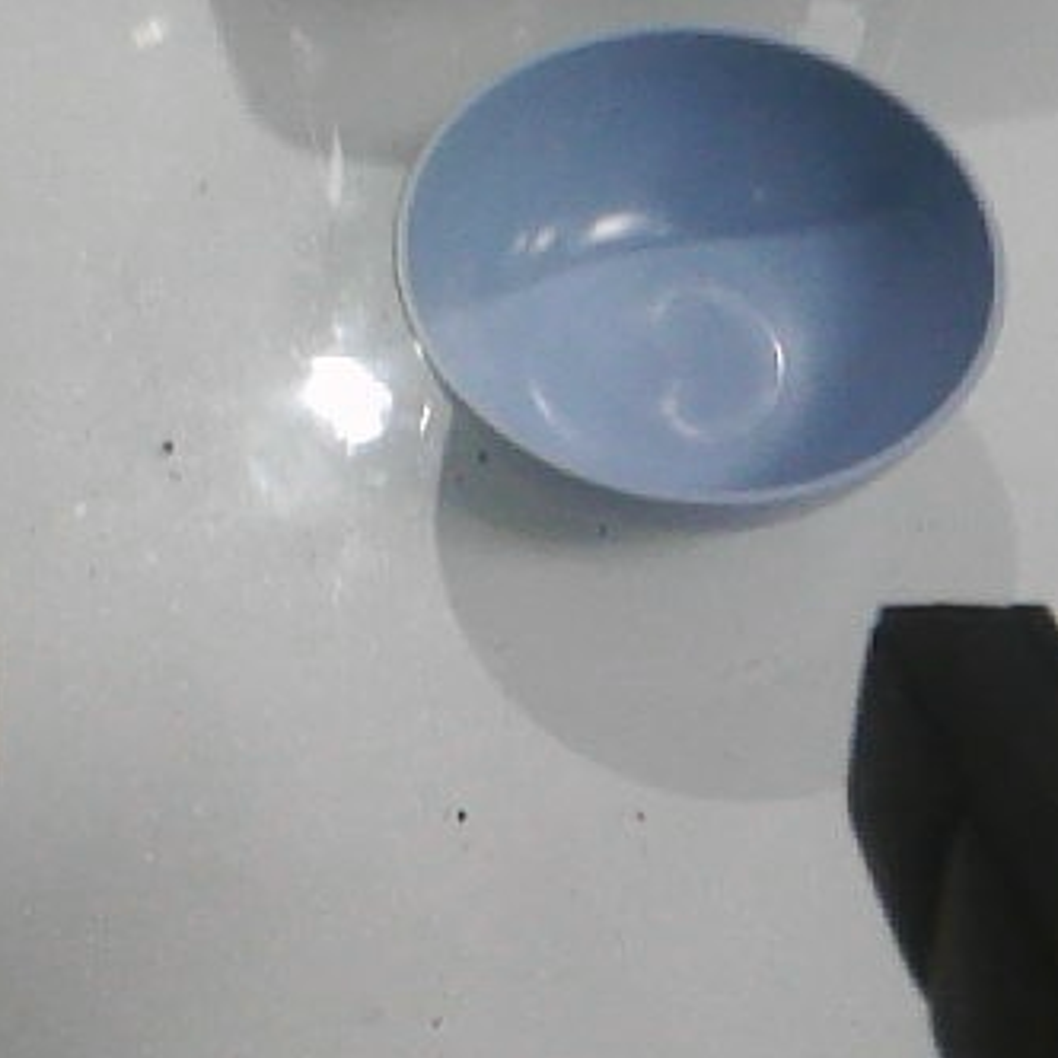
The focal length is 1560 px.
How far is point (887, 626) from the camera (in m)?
0.11
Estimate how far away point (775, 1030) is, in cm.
31.4
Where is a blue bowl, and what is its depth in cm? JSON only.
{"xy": [702, 262], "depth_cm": 40.6}
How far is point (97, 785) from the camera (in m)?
0.34
